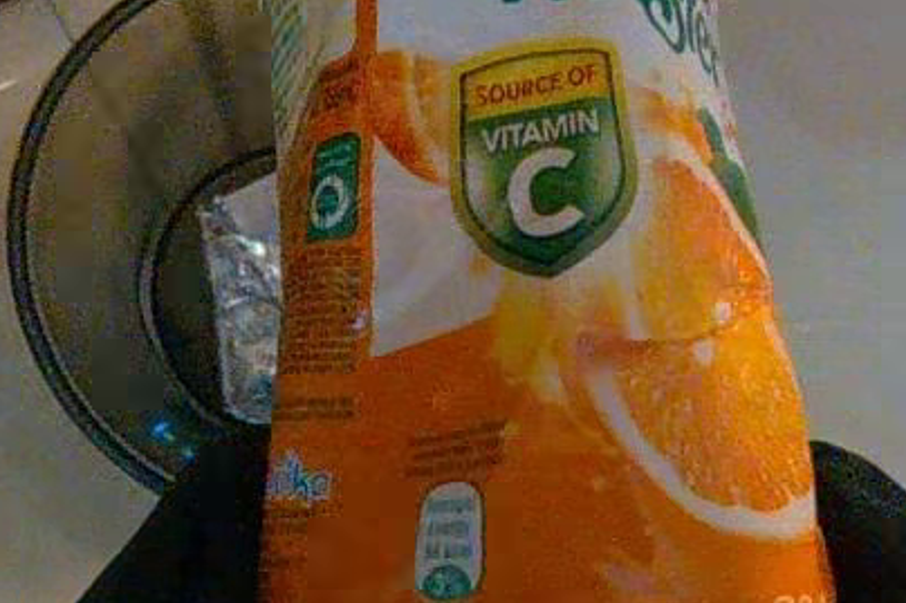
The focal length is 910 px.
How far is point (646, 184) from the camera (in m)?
0.07
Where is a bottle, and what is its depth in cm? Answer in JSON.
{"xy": [548, 595], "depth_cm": 6.5}
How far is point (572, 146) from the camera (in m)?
0.07
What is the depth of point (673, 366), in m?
0.07
